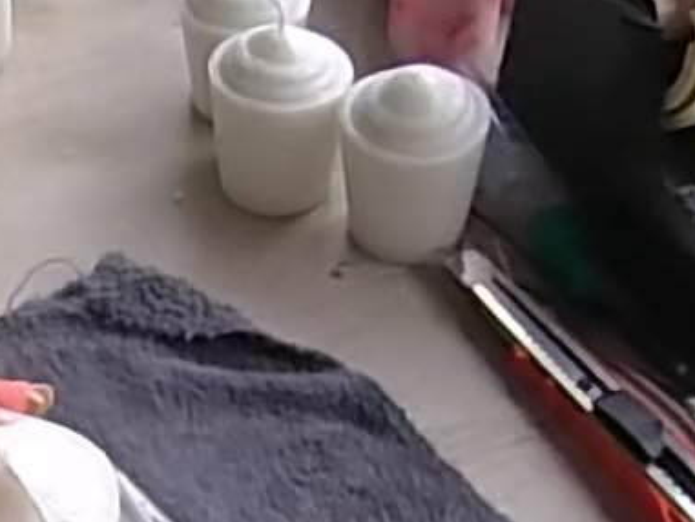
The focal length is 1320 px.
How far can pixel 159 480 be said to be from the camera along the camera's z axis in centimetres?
46.0

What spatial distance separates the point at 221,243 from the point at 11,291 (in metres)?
0.089

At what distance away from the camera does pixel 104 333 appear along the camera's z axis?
502mm

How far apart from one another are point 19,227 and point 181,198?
0.071m

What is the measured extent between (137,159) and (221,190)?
0.045 metres

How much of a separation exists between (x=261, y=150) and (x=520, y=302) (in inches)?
4.77

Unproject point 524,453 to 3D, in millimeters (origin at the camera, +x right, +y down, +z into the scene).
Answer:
(62, 68, 476)

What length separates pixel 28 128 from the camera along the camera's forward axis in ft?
1.959

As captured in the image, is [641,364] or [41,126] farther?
[41,126]

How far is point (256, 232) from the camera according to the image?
0.557m

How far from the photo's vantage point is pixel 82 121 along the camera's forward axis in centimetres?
60.3

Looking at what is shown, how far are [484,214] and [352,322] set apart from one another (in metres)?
0.076

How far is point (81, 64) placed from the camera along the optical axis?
0.627 meters

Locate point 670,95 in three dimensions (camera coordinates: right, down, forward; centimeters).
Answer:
(12.0, -6.2, 50.4)

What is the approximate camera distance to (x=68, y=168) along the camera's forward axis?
0.582m

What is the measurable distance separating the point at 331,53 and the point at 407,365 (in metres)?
0.132

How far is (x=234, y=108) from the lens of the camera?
0.534 metres

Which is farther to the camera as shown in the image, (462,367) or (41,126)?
(41,126)

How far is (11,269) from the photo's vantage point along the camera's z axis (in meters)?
0.532

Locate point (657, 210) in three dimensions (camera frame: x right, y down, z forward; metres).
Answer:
(0.116, -0.019, 0.508)
